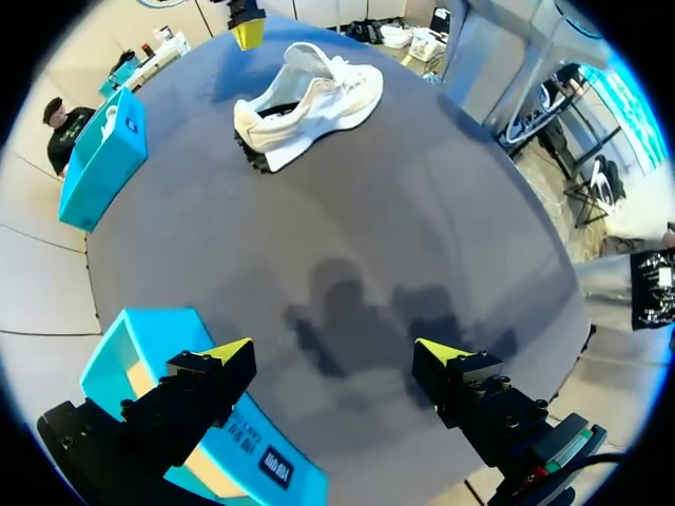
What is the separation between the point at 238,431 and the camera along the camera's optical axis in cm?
19.4

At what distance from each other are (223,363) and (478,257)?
13.69 inches

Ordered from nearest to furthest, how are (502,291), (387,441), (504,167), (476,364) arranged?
(476,364), (387,441), (502,291), (504,167)

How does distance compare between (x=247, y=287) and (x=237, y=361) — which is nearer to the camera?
(x=237, y=361)

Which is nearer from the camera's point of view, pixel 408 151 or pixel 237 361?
pixel 237 361

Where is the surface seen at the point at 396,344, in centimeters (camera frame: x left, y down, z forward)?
(-8.2, 11.7, 27.9)

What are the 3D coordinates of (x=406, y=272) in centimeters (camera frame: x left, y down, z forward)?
(-9.7, 2.0, 29.5)

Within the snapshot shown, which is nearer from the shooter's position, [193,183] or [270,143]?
[270,143]

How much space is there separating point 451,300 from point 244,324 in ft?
0.982

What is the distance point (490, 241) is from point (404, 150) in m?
0.208

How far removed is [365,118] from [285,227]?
0.235m

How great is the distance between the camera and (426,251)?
299 mm

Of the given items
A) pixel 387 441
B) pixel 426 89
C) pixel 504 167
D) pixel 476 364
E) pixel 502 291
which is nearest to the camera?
pixel 476 364

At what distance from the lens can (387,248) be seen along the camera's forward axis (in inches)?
11.86

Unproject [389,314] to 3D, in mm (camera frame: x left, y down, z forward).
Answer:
(-73, 76, 286)

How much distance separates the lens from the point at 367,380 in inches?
10.71

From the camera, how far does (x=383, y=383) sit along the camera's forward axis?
0.270 meters

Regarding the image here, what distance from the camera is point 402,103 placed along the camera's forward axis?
347 millimetres

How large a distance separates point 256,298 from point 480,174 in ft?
1.389

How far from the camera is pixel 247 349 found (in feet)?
0.309

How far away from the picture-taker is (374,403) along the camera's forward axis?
0.870 feet

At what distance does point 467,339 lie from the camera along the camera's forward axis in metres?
0.275

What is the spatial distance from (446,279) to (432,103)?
0.357 m
